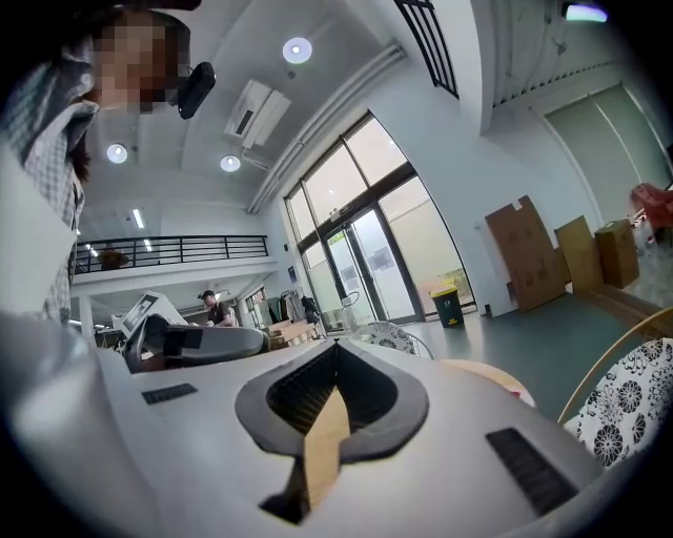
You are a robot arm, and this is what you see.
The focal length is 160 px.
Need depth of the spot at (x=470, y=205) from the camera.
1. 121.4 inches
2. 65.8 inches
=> 2. 65.8 inches
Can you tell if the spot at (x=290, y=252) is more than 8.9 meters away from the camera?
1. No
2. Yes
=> 1. No
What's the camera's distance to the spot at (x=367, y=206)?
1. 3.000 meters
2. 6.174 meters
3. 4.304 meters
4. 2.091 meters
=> 1. 3.000 meters
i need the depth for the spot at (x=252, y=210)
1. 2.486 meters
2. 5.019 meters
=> 2. 5.019 meters
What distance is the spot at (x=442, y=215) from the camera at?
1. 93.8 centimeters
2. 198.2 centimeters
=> 2. 198.2 centimeters
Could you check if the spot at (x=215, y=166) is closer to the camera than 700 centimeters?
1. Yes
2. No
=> 1. Yes
